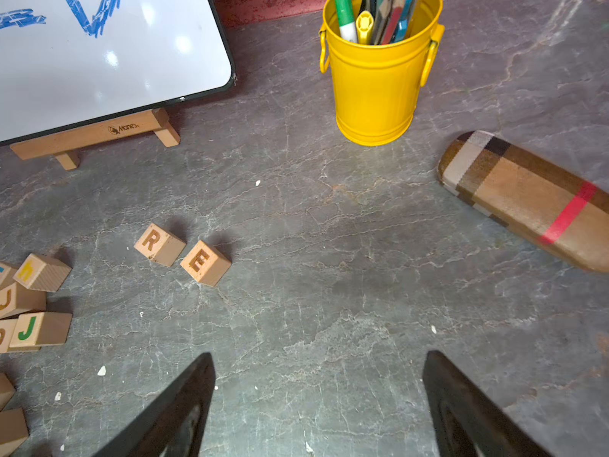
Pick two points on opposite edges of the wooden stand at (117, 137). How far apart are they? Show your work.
True size ≈ 18.5 cm
Edge pixels: (24, 159), (171, 125)
Size in pixels = sqrt((171 - 24)^2 + (159 - 125)^2) = 151 px
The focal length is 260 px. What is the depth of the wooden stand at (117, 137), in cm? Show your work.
Distance = focal length * true size / size in pixels = 260 * 18.5 / 151 = 31.9 cm
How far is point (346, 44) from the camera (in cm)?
20.5
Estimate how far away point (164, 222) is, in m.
0.310
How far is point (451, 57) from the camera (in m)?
0.327
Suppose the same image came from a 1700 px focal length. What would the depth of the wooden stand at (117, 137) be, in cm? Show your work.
Distance = focal length * true size / size in pixels = 1700 * 18.5 / 151 = 208.3 cm
